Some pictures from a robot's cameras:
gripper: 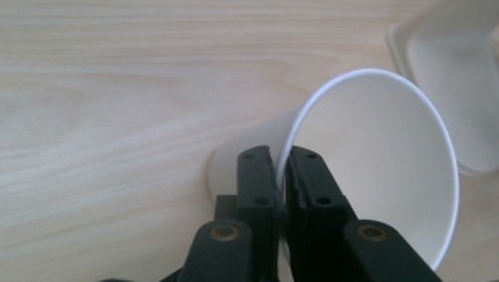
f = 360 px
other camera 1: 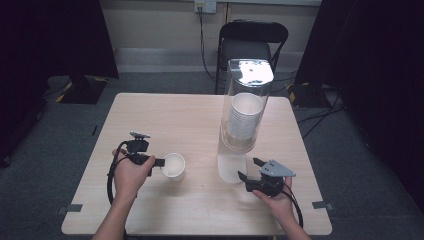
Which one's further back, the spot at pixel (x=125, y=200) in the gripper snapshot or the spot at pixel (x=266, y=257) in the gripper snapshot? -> The spot at pixel (x=125, y=200) in the gripper snapshot
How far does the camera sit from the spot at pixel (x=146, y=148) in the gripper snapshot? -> ~18.7 centimetres
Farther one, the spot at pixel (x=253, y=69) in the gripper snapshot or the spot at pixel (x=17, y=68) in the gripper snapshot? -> The spot at pixel (x=253, y=69) in the gripper snapshot
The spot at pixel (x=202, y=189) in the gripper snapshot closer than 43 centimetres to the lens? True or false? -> True
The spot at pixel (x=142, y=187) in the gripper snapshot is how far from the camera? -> ~18.2 centimetres
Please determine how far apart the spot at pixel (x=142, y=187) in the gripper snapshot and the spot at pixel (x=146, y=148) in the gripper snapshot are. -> ~2.1 centimetres
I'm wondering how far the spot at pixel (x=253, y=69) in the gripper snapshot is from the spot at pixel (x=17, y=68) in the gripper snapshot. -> ~12.7 centimetres
